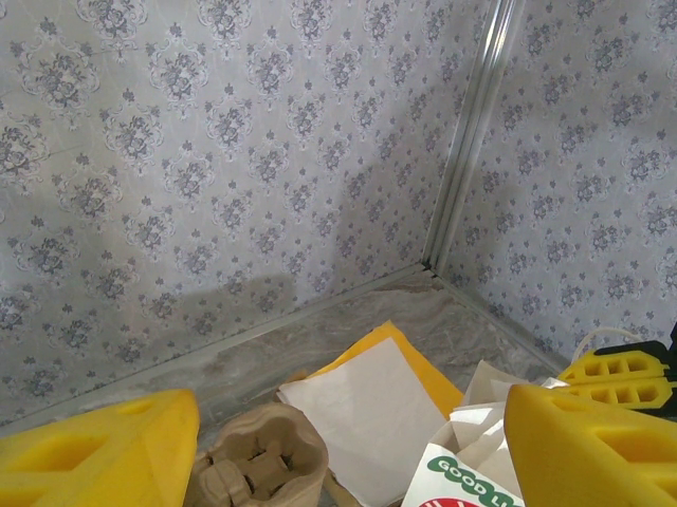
**Question:** distance from camera to the spot at <246, 486>? Use cm. Number only.
**Answer:** 40.5

**Question:** which of the spot at <461, 198> and the spot at <69, 340> does the camera see from farther away
**Answer:** spot at <461, 198>

**Question:** What's the camera depth reading for the spot at <416, 78>? Use cm. Number only.
**Answer:** 68.7

**Question:** Camera-to-spot at <109, 101> range? Use cm. Number only.
**Answer:** 44.0

